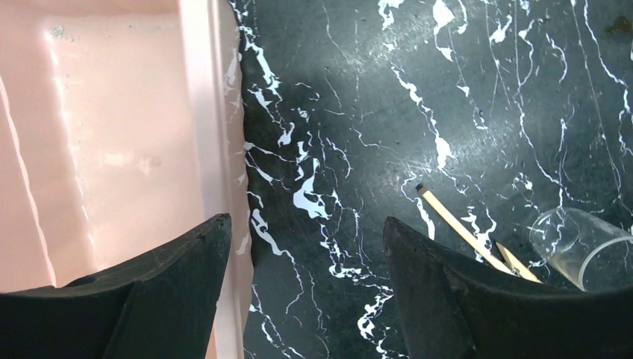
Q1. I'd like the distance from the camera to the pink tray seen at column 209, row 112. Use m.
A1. Close to 0.135 m.

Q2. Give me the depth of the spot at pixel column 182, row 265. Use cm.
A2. The camera is 9.3 cm from the spot at pixel column 182, row 265.

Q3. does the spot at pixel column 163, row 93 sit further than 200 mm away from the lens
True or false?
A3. True.

